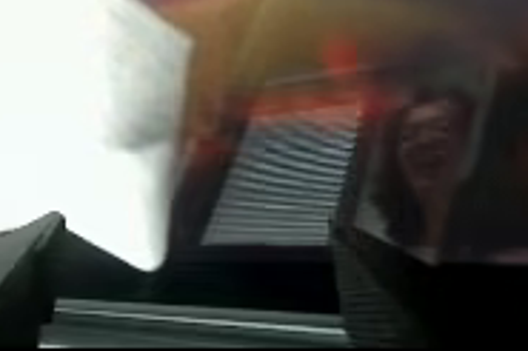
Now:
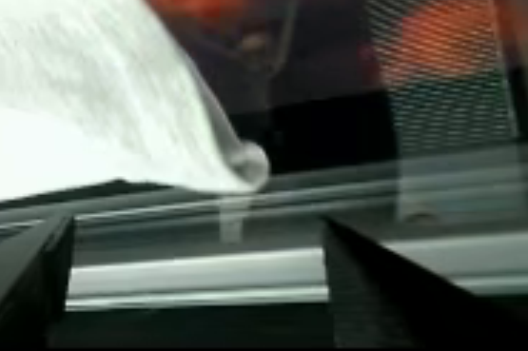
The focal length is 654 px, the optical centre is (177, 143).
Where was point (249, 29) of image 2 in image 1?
moved
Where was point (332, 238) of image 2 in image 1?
on the gripper
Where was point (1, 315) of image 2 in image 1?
on the gripper
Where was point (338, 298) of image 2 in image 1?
on the gripper
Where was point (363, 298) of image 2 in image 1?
on the gripper
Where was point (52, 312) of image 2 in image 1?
on the gripper
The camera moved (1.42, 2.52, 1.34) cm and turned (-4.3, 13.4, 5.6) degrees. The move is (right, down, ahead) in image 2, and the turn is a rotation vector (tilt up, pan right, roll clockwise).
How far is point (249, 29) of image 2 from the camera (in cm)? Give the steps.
Match in image 1: it moved, so can't triangulate
Depth ≈ 19.5 cm
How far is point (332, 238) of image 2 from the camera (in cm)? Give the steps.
Match in image 1: it moves with the camera, so can't triangulate
Depth ≈ 17.9 cm
